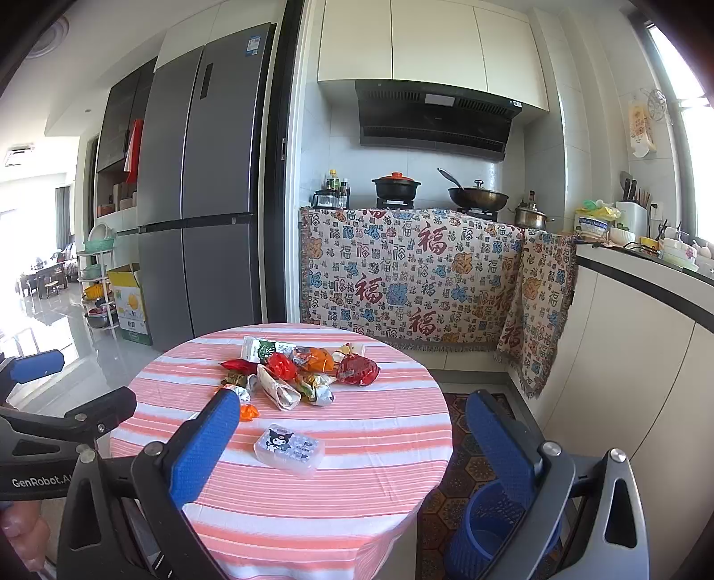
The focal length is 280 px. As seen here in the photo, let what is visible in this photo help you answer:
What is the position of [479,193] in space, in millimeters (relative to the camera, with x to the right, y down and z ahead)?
(569, -509, 1052)

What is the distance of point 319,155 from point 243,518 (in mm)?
1415

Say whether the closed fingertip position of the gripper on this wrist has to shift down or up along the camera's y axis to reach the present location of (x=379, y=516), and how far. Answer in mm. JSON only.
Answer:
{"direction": "down", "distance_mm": 189}

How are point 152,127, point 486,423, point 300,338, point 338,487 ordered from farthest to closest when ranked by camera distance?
point 152,127, point 300,338, point 338,487, point 486,423

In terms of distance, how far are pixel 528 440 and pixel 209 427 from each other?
0.351 ft

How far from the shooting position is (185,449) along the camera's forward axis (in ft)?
0.211

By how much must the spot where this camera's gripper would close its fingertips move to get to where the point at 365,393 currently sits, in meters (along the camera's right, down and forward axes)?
(0.021, 0.112, 0.326)

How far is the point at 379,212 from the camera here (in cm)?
96.8

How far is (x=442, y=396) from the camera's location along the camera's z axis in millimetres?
452

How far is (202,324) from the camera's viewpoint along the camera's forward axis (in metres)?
1.198

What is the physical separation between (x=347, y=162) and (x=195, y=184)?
2.853ft

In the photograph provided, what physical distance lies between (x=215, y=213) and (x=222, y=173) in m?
0.180

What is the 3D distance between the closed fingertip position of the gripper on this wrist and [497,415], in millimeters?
69

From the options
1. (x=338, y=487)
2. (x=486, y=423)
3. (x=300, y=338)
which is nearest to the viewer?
(x=486, y=423)

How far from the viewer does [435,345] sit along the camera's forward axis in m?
1.095

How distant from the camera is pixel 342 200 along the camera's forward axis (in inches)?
50.21

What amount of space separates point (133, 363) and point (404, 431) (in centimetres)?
168.2

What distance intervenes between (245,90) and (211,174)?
41.7 cm

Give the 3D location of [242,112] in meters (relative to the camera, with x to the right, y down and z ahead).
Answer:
(-0.470, -0.836, 0.885)

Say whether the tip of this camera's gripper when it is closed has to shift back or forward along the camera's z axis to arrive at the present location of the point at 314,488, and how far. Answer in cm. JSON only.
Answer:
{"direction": "forward", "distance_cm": 13.4}

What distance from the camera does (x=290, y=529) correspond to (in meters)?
0.206

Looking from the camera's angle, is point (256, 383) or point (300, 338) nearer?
point (256, 383)

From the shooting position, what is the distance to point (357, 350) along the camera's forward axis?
1.755ft

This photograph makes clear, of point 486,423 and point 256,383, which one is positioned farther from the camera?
point 256,383

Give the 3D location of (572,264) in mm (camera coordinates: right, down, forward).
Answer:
(680, -132, 638)

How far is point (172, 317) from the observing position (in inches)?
48.36

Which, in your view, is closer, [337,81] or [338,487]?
[338,487]
